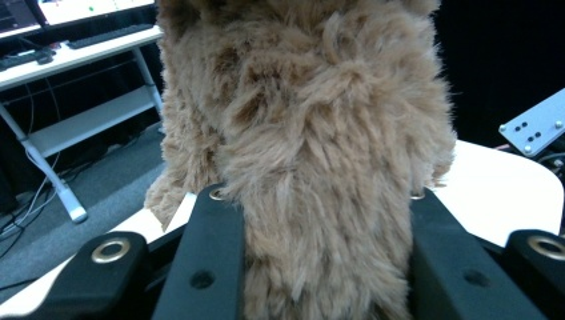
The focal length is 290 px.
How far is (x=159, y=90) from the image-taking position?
78.65 inches

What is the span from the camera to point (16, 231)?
4.735ft

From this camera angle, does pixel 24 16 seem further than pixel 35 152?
No

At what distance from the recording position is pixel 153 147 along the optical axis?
194.1 centimetres

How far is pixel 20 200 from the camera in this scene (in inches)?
63.72

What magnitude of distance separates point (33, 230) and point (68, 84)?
2.534 ft

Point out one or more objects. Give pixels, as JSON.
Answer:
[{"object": "tan fur", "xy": [313, 166]}]

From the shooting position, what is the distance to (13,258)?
51.32 inches

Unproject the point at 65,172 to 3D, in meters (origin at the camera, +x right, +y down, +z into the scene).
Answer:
(-1.308, 0.075, 1.730)

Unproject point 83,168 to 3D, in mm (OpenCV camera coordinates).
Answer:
(-1248, 52, 1796)

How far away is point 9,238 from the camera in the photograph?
1410mm

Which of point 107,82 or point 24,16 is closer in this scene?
point 24,16

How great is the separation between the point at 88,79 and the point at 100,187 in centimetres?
61.7

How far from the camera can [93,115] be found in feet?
5.588

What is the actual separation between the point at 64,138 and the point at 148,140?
50.9 cm

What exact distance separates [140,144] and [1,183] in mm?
730

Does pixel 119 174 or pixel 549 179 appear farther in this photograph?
pixel 119 174

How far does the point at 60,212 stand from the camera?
150.7 cm
